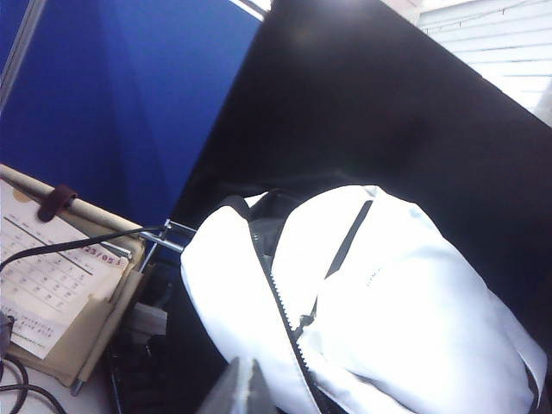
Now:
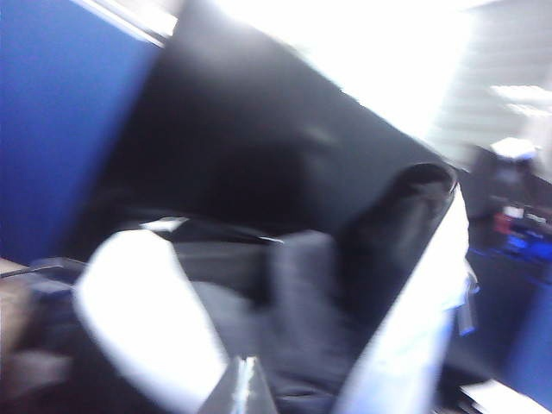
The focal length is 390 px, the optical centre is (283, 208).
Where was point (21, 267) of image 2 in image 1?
[139, 224]
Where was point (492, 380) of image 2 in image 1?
out of view
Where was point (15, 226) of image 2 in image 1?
[131, 189]
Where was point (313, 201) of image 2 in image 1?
[417, 181]
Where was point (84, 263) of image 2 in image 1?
[192, 230]
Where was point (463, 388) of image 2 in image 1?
out of view
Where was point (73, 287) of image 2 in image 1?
[183, 247]
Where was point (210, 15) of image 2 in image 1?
out of view
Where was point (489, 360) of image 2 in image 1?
out of view
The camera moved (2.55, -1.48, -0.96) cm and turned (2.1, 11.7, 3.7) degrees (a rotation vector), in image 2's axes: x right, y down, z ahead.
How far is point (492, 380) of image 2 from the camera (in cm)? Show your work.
Same point in image 1: out of view, so can't triangulate
Estimated depth ~ 87.9 cm
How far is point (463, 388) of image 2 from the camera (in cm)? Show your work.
Same point in image 1: out of view, so can't triangulate
Estimated depth ~ 81.8 cm
